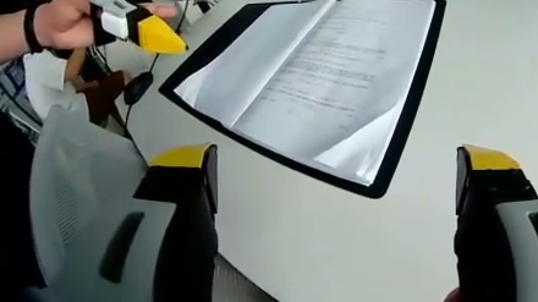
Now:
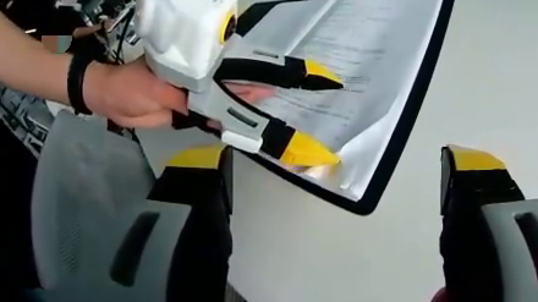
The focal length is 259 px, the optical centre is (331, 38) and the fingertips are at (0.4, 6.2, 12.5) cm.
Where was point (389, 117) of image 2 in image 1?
[393, 110]
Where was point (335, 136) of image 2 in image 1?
[341, 126]
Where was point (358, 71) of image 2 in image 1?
[361, 68]
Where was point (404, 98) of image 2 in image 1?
[404, 93]
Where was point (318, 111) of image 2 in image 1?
[323, 104]
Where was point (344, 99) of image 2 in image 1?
[348, 93]
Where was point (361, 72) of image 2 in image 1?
[363, 69]
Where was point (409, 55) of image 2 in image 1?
[407, 55]
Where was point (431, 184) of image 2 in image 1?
[442, 177]
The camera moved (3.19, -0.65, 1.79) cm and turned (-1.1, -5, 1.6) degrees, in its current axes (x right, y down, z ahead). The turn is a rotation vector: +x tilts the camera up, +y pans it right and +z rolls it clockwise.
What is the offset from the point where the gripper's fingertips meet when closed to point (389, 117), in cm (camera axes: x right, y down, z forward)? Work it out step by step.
Match in image 1: (393, 110)
Lens distortion: small
Corrected for the turn = (393, 110) rotated by (1.1, 5, -1.6) degrees = (419, 104)
Disparity in x = 419 − 389 = 30 px
Pixels from centre = 419 − 331 = 88 px
Depth = (focal length × move right − pixels from centre × move ahead) / disparity = (259 × 3.19 − 88 × 1.79) / 30 = (826.21 − 157.52) / 30 = 668.69 / 30 = 22.3 cm
Right of the camera ≈ 5.2 cm
Down from the camera ≈ 7.2 cm
Offset = (right, down, depth) − fingertips = (5.2, 7.2, 22.3) − (0.4, 6.2, 12.5) = (4.8, 1.0, 9.8) cm
Would closing now pinch that exact spot? no
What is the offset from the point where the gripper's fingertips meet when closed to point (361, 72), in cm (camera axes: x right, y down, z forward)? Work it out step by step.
Match in image 1: (363, 69)
Lens distortion: small
Corrected for the turn = (363, 69) rotated by (1.1, 5, -1.6) degrees = (387, 63)
Disparity in x = 387 − 361 = 26 px
Pixels from centre = 387 − 331 = 56 px
Depth = (focal length × move right − pixels from centre × move ahead) / disparity = (259 × 3.19 − 56 × 1.79) / 26 = (826.21 − 100.24) / 26 = 725.97 / 26 = 27.9 cm
Right of the camera = (x − centre x) × depth / focal length = (361 − 331) × 27.9 / 259 = 3.2 cm
Down from the camera = (y − centre y) × depth / focal length = (72 − 38) × 27.9 / 259 = 3.7 cm
Offset = (right, down, depth) − fingertips = (3.2, 3.7, 27.9) − (0.4, 6.2, 12.5) = (2.8, -2.5, 15.4) cm
Would closing now pinch that exact spot? no
